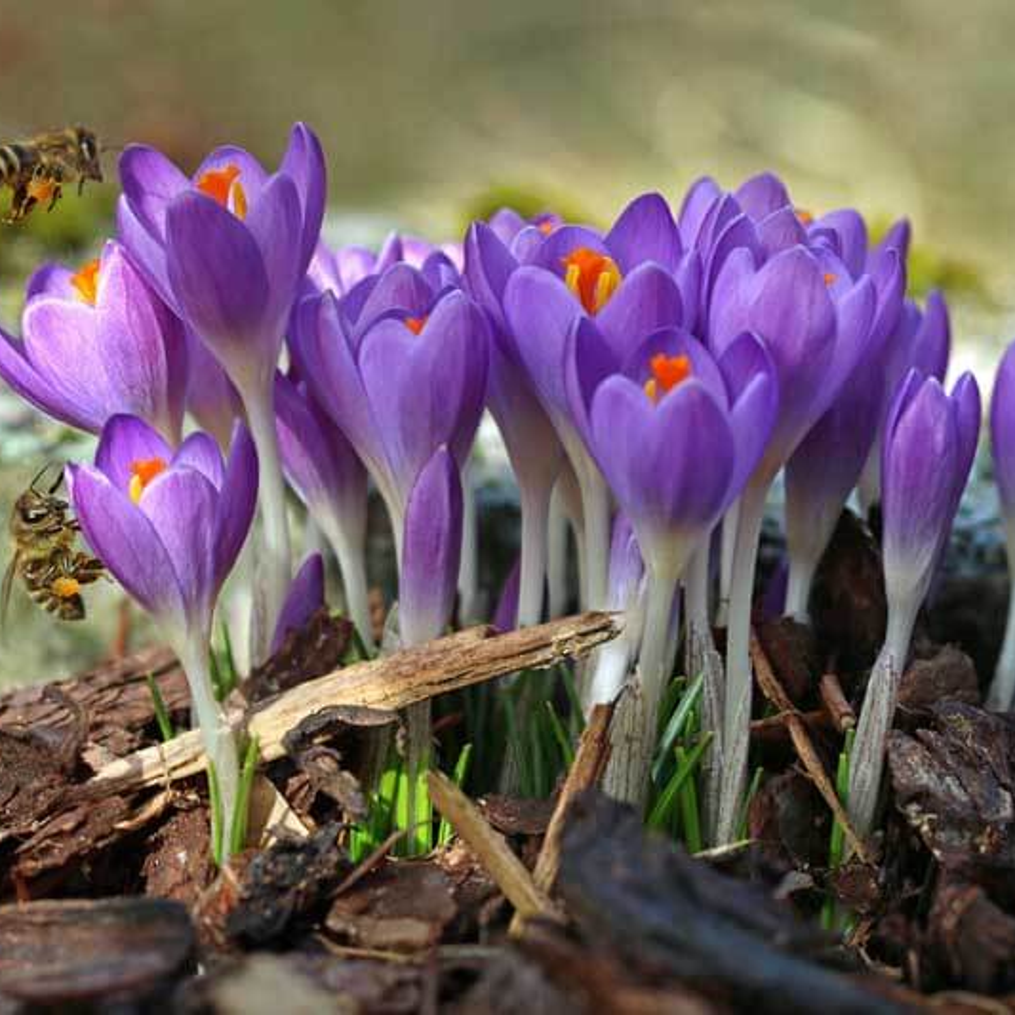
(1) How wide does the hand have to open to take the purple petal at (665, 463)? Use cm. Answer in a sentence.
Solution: A grasp on the purple petal at (665, 463) requires a jaw opening of about 1.2 centimeters.
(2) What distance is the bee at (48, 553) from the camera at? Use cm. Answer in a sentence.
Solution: The range from the camera to the bee at (48, 553) is 25.2 centimeters.
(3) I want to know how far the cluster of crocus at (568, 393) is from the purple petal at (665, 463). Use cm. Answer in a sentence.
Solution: The distance from the cluster of crocus at (568, 393) to the purple petal at (665, 463) is 1.5 centimeters.
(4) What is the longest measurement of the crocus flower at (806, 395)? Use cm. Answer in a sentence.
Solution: A ruler laid along the crocus flower at (806, 395) would read about 5.9 centimeters.
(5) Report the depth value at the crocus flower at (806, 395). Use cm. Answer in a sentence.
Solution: From the lens, the crocus flower at (806, 395) is about 22.6 centimeters away.
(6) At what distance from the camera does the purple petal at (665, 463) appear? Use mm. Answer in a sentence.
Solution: The purple petal at (665, 463) has a depth from the camera of 212 millimeters.
